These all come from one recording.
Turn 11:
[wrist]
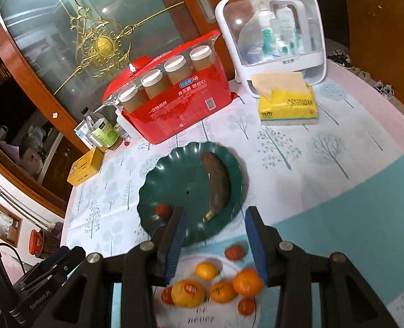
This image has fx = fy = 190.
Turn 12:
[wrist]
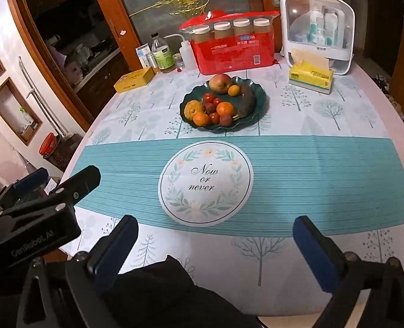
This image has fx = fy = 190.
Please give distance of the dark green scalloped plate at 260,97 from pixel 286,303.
Approx. 0.482 m
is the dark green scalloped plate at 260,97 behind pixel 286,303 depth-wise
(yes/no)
Yes
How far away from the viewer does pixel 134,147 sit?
Approx. 0.508 m
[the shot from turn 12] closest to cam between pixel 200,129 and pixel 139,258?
Pixel 139,258
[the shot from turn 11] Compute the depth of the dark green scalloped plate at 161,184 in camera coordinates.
Approx. 0.433 m
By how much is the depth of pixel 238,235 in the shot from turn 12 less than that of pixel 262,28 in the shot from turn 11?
0.088 m
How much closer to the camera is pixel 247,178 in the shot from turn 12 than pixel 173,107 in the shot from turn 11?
0.101 m
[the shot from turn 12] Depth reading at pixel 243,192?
Approx. 0.343 m
